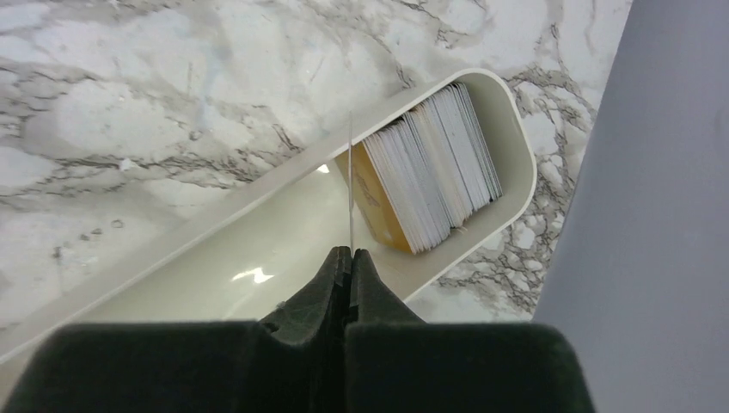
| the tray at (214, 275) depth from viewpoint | 10 inches |
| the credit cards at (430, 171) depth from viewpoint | 9 inches |
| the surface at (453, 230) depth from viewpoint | 10 inches |
